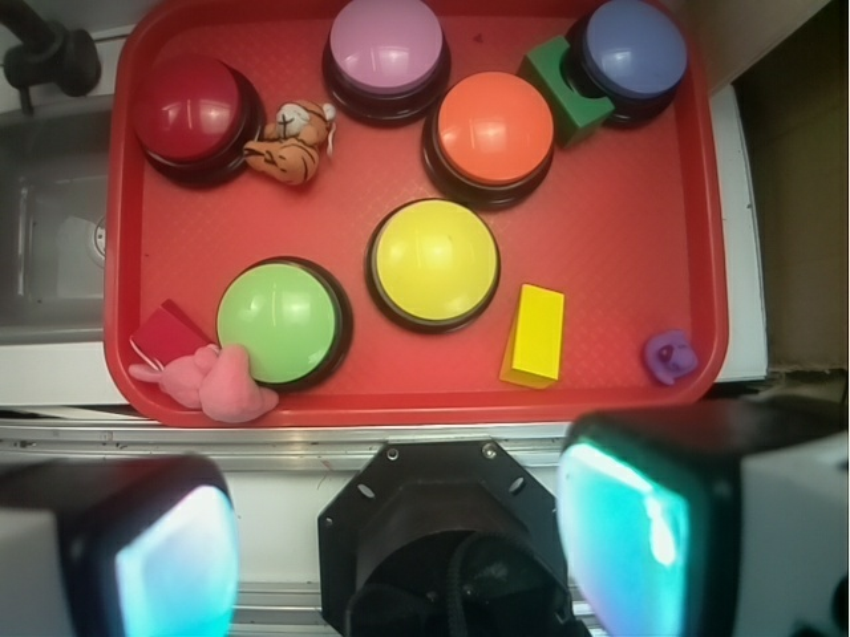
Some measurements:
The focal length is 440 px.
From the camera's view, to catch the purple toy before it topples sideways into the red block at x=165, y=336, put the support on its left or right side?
left
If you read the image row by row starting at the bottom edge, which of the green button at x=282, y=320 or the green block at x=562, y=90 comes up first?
the green button
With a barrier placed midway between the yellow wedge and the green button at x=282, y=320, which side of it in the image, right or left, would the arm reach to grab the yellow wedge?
right
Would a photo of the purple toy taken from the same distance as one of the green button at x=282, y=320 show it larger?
no
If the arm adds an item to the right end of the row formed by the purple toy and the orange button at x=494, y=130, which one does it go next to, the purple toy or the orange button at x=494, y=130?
the purple toy
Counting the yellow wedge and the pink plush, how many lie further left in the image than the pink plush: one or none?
none
